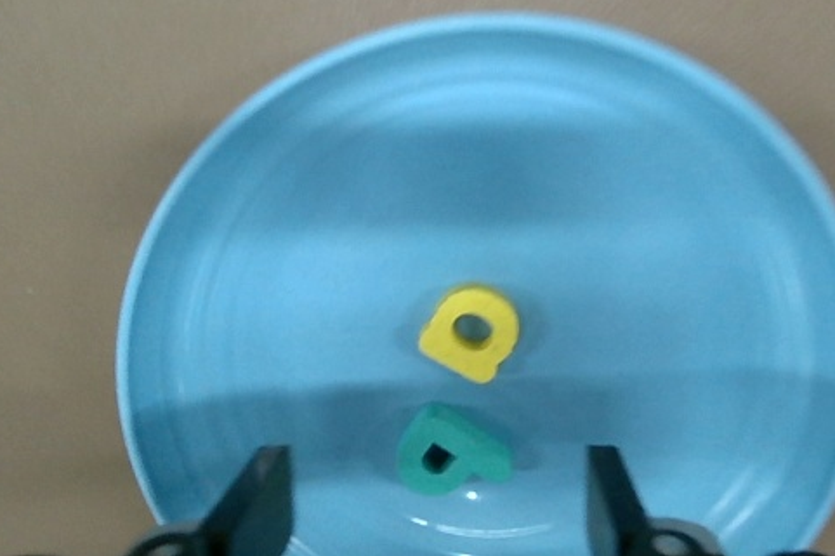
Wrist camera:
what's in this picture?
a yellow letter-shaped piece and a green letter-shaped piece sit on a round blue plate on a brown surface, with dark gripper fingers at the bottom edge.
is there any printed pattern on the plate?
no, it looks plain, with just some shiny reflections and shadows on it.
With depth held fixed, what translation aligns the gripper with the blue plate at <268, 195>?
Left 45 mm / up 67 mm.
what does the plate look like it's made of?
it looks like smooth, glossy plastic.
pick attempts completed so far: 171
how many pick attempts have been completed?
171 pick attempts have been completed.
